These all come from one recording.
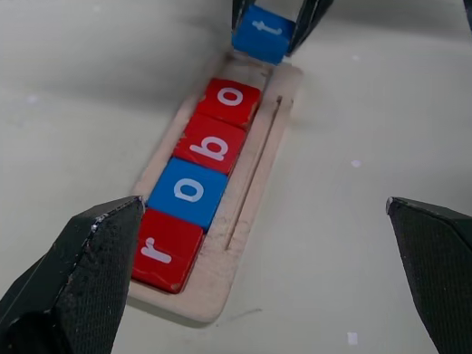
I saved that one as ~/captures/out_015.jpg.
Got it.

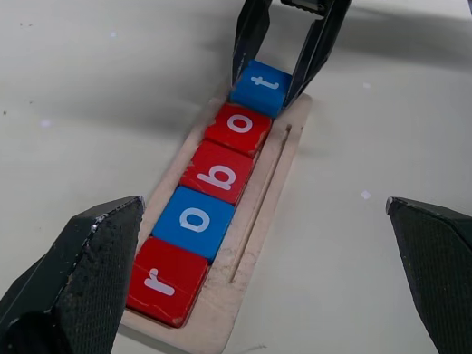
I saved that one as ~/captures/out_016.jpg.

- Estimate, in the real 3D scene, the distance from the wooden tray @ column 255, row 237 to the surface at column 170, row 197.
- 4.4 cm
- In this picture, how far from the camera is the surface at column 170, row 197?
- 16.9 cm
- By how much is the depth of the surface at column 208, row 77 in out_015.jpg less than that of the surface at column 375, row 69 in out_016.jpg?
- 4.2 cm
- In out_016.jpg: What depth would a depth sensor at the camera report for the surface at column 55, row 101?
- 19.9 cm
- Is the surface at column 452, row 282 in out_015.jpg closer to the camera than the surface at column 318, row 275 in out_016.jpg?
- yes
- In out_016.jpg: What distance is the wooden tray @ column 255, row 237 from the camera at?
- 16.6 cm
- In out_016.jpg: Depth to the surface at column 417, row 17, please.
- 30.3 cm
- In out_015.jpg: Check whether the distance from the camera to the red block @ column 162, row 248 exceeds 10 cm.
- yes
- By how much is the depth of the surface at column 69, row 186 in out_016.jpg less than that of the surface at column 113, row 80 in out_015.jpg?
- 3.1 cm
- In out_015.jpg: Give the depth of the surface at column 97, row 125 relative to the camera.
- 18.3 cm
